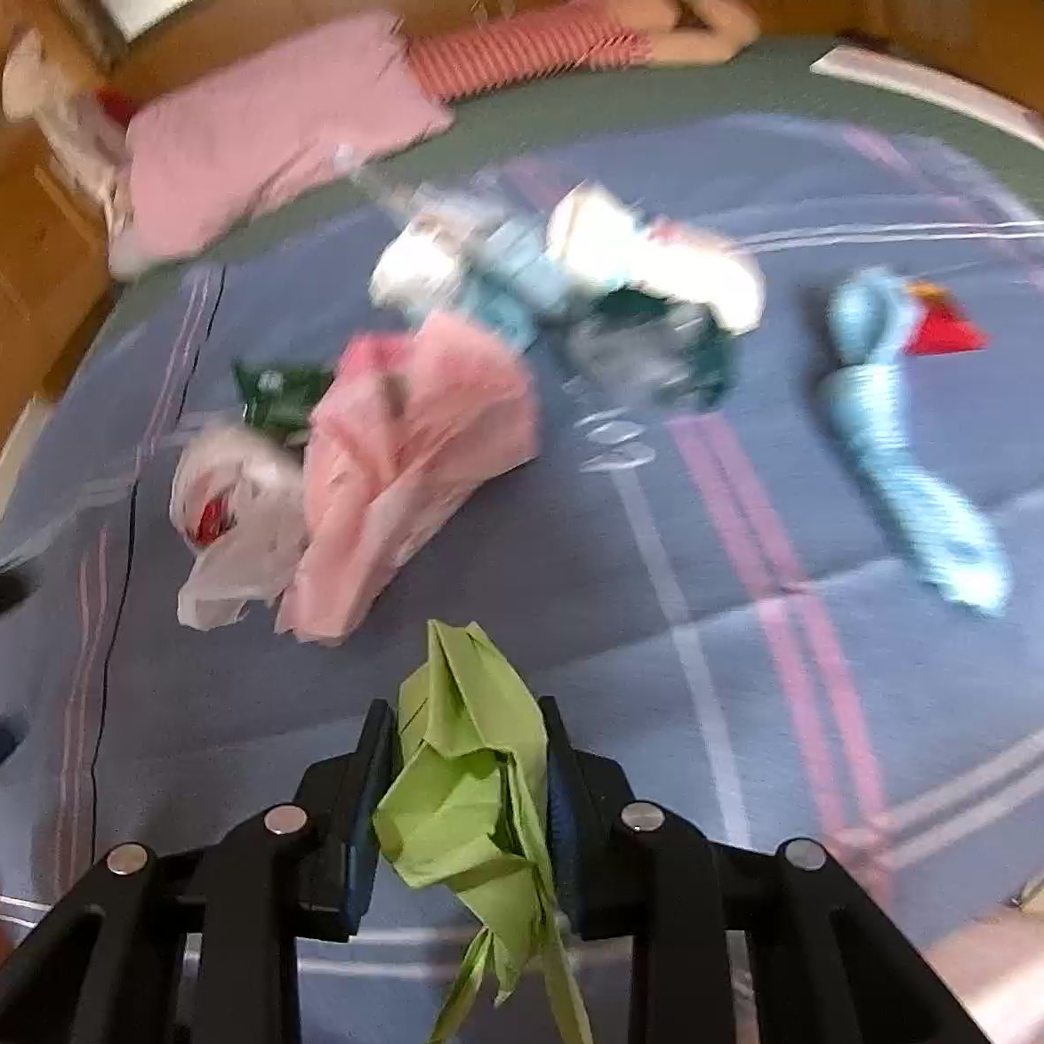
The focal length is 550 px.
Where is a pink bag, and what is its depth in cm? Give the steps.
Pixel: (428, 415)
Edge pixels: (316, 408), (435, 532)
Size in the image = √((435 − 316)² + (532 − 408)²) = 172 px
Actual size ≈ 6.1 cm
Depth = focal length × actual size / size in the image = 550 × 6.1 / 172 = 19.5 cm
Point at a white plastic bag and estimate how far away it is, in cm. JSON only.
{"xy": [235, 508], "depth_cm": 19.1}
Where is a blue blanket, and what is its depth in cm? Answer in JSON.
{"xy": [719, 612], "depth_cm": 16.9}
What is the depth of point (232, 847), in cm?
6.8
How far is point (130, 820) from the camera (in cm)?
20.6
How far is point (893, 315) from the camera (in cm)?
15.3
